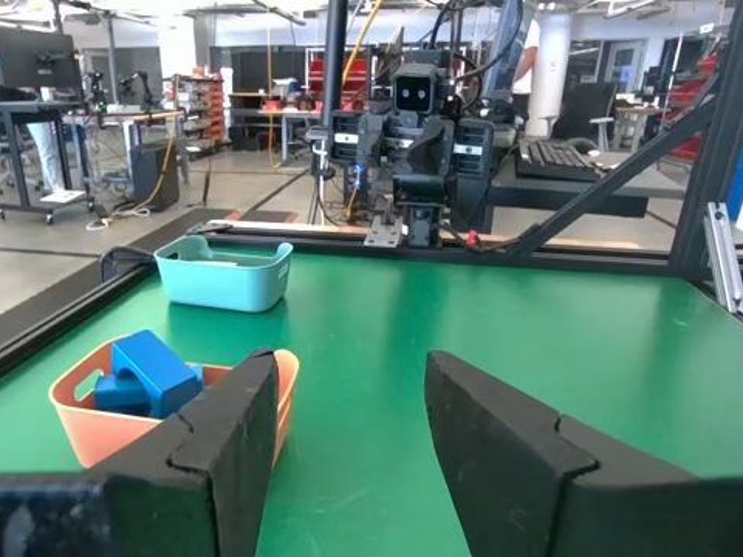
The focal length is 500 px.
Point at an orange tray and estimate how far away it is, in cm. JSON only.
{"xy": [102, 432], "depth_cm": 31.1}
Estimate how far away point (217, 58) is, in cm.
462.6
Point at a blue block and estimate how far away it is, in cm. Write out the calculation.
Pixel: (119, 392)
Opposite edges: (94, 389), (148, 396)
Span in the image = sqrt((148 - 94)**2 + (396 - 389)**2) = 54 px
Actual span ~ 3.6 cm
Depth = focal length * actual span / span in the image = 500 * 3.6 / 54 = 33.3 cm
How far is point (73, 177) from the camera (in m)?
3.86
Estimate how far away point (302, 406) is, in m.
0.36
